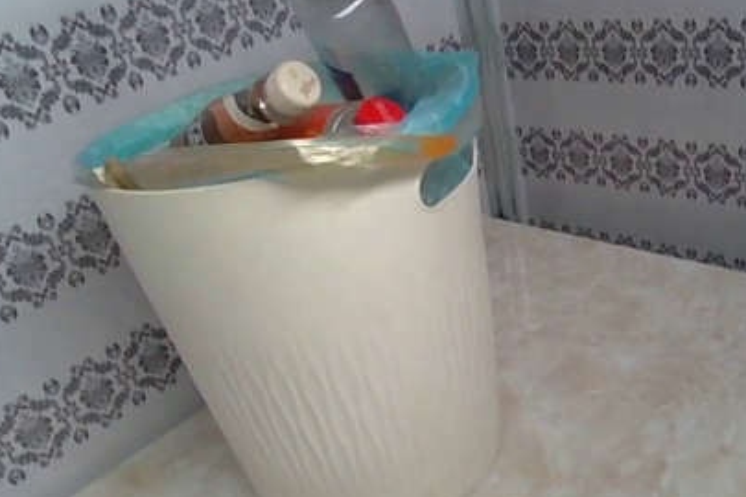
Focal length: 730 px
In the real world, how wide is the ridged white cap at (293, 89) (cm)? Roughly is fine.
3 cm

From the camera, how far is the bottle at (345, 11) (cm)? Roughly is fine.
44 cm

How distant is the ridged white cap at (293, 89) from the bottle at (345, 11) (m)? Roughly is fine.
0.06 m

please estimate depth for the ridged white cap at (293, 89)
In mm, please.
451 mm

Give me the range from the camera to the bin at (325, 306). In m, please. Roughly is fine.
0.42 m

